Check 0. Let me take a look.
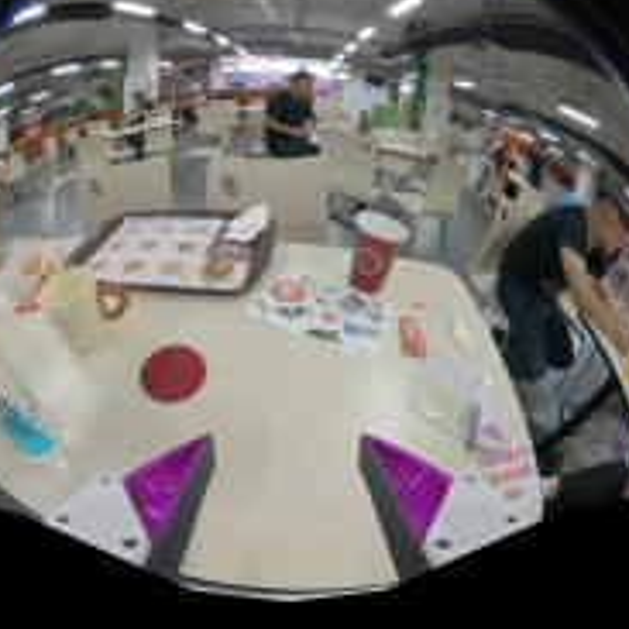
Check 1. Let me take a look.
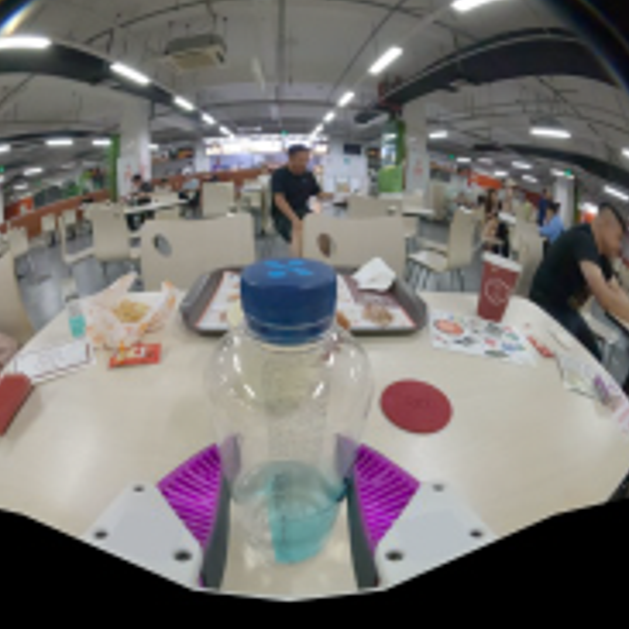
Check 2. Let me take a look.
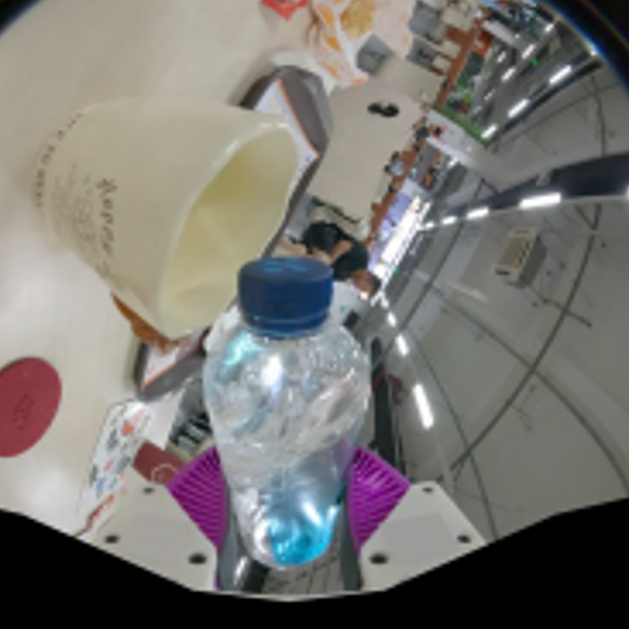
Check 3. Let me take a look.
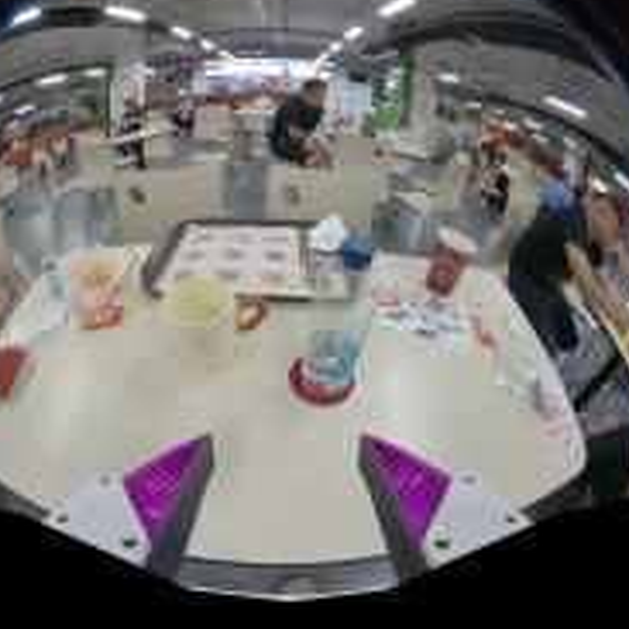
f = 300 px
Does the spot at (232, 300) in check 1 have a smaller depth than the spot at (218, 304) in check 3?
no
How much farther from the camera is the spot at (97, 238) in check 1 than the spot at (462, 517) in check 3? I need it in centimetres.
174.1 cm
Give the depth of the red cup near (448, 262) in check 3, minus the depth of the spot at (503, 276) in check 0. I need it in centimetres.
-57.7 cm
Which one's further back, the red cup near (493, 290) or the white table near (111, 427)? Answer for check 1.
the red cup
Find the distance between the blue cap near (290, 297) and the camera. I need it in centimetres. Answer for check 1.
about 7.5 cm
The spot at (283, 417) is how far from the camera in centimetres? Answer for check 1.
about 7.8 cm
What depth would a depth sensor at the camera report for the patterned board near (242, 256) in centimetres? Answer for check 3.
about 59.2 cm
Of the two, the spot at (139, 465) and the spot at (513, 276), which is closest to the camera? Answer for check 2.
the spot at (139, 465)
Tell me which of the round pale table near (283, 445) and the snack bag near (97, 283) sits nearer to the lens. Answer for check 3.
the round pale table
